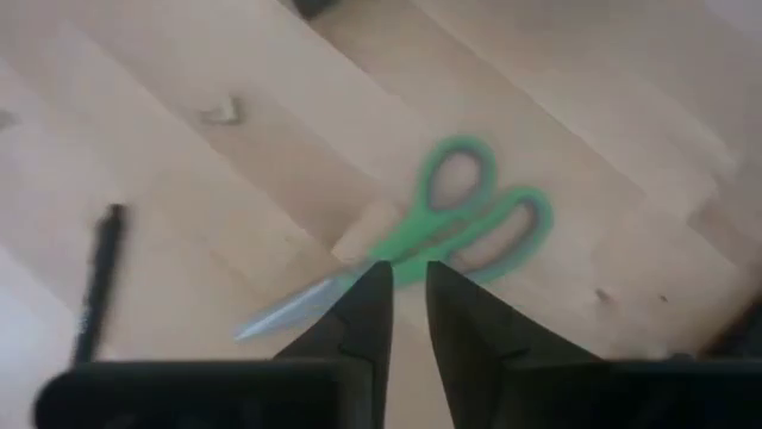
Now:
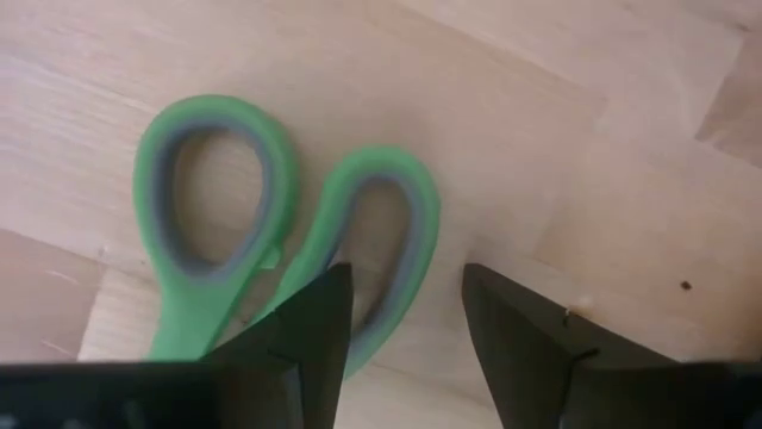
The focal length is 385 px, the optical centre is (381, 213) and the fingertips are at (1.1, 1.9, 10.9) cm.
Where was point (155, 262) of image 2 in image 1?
[419, 198]
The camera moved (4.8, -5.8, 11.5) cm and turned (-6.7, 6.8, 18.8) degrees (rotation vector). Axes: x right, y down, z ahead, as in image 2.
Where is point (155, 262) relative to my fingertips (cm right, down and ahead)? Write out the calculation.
In image 1: (419, 198)
Lens distortion: small
Without the rotation = (419, 198) rotated by (6.7, -6.8, -18.8) degrees = (360, 149)
Parallax in x = 360 - 155 = 205 px
Pixels from centre = 360 - 381 = -21 px
Depth = (focal length * move right - pixels from centre * move ahead) / parallax = (385 * 4.8 - (-21) * 11.5) / 205 = (1848 - (-241.5)) / 205 = 2089.5 / 205 = 10.2 cm
Right of the camera = (x - centre x) * depth / focal length = (155 - 381) * 10.2 / 385 = -6.0 cm
Down from the camera = (y - centre y) * depth / focal length = (262 - 213) * 10.2 / 385 = 1.3 cm
Offset = (right, down, depth) - fingertips = (-6.0, 1.3, 10.2) - (1.1, 1.9, 10.9) = (-7.1, -0.6, -0.7) cm
If I closed now, would that point be between the fingertips? no
